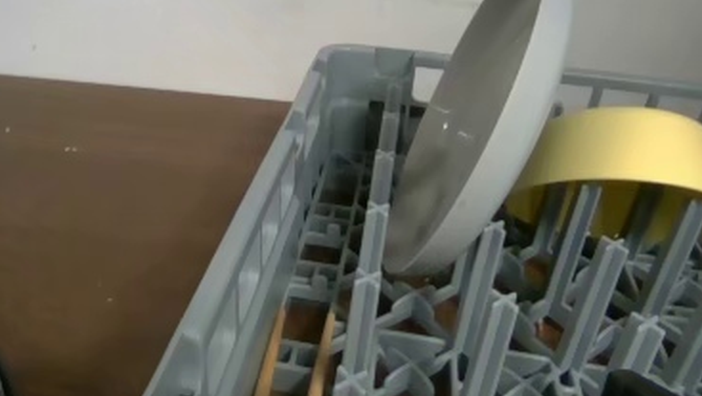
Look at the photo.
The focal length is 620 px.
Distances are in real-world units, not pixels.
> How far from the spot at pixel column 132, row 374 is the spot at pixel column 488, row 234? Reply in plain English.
The spot at pixel column 132, row 374 lies at a distance from the spot at pixel column 488, row 234 of about 189 mm.
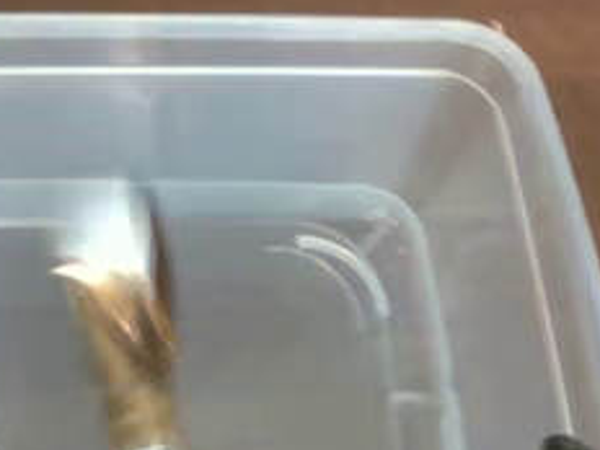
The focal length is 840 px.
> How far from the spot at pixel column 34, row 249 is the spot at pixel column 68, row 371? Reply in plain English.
The spot at pixel column 34, row 249 lies at a distance from the spot at pixel column 68, row 371 of about 43 mm.
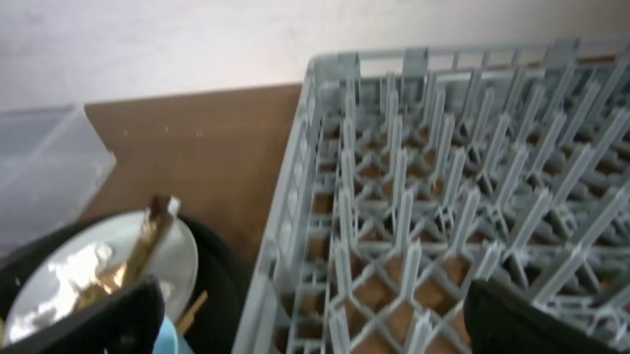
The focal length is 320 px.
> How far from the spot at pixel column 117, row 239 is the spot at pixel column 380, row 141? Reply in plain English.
The spot at pixel column 117, row 239 lies at a distance from the spot at pixel column 380, row 141 of about 358 mm.
